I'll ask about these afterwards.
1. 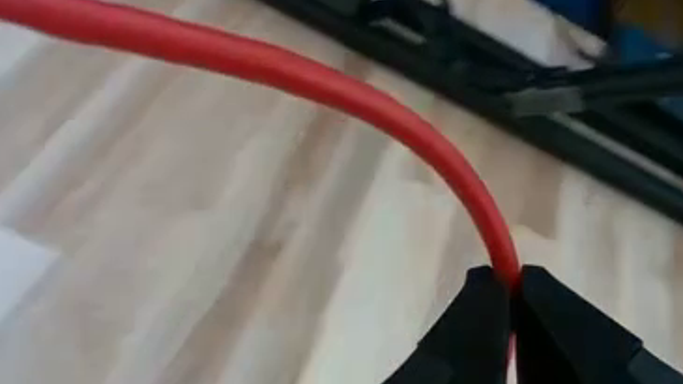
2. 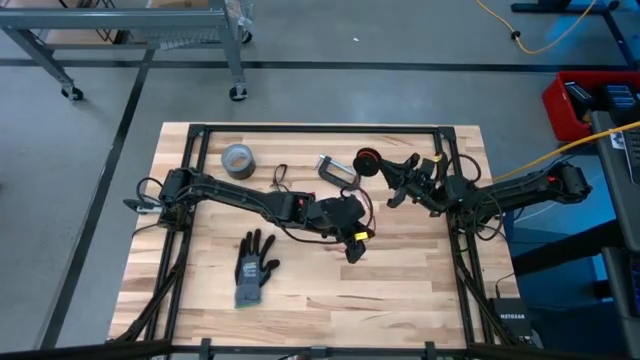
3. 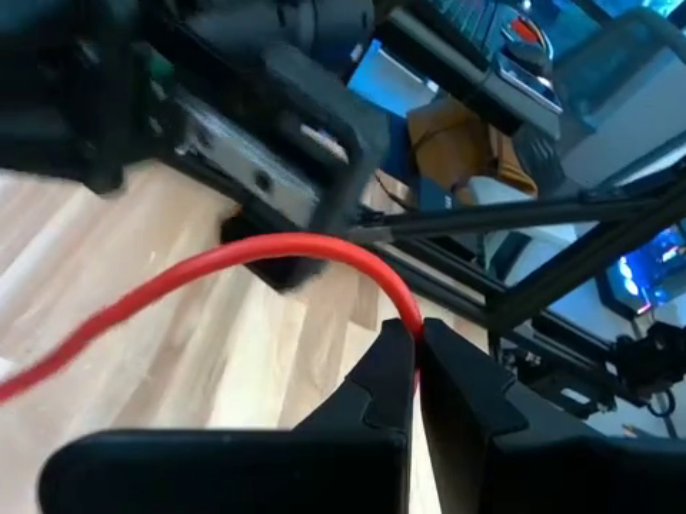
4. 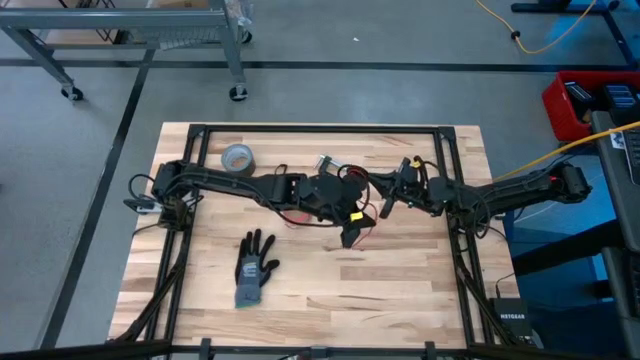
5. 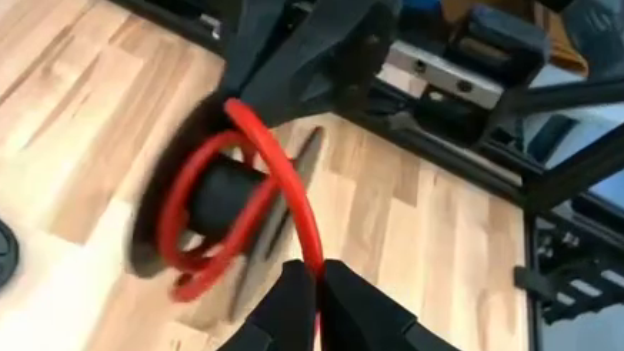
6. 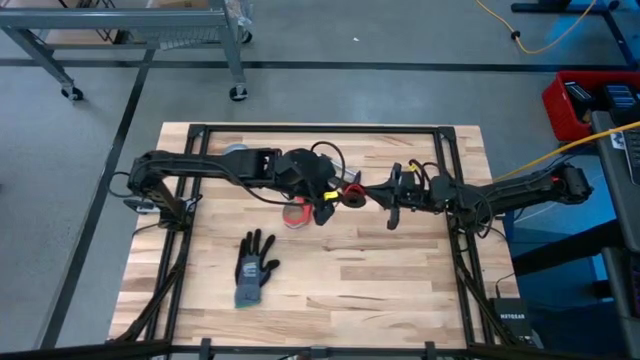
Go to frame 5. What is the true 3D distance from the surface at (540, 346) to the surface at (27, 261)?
20.0 inches.
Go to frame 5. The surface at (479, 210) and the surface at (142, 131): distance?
15.8 inches.
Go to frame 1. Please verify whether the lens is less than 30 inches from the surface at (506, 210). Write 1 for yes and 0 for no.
1
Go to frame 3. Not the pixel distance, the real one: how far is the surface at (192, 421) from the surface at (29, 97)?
10.5 inches.
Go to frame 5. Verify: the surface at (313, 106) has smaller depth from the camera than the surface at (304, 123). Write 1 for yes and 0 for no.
1
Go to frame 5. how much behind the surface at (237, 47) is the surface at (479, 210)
16.4 inches.
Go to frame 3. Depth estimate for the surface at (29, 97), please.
4.4 inches.
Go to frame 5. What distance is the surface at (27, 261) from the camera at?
13.0 inches.
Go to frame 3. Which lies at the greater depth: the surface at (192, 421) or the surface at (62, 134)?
The surface at (192, 421).
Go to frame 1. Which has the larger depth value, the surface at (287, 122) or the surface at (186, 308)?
The surface at (287, 122).
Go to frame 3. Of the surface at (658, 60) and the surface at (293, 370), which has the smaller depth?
The surface at (293, 370).
